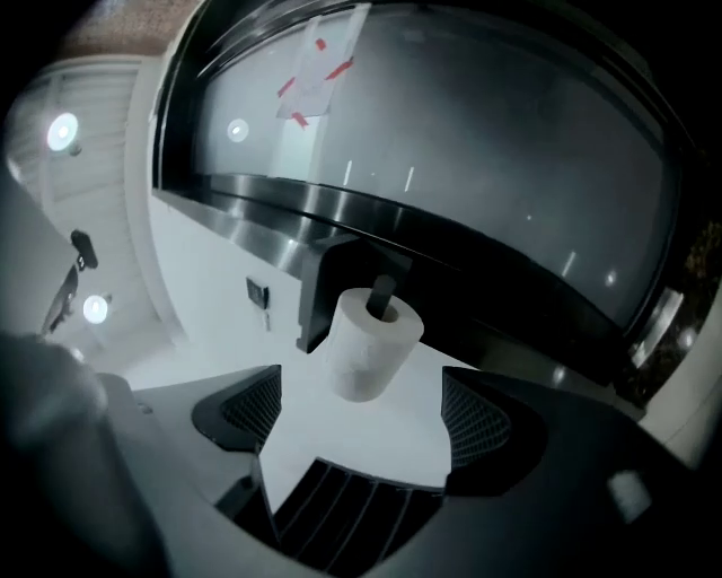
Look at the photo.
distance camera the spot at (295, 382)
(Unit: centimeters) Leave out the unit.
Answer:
63.3
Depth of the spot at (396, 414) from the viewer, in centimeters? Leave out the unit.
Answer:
45.8
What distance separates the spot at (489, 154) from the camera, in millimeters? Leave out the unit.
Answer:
264
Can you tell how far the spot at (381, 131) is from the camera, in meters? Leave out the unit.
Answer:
0.337
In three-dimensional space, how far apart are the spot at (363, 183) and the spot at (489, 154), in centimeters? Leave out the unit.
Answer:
31.3
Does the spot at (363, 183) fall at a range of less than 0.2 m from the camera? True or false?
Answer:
false
